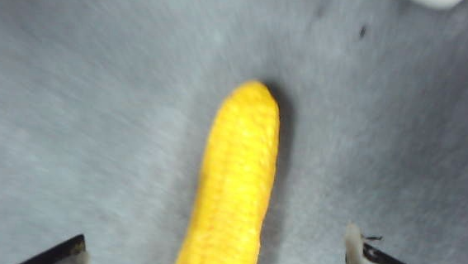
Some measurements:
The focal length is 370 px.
Along the gripper's pointing direction, the corn near 226,216 lies ahead of the fingertips by 3 cm.
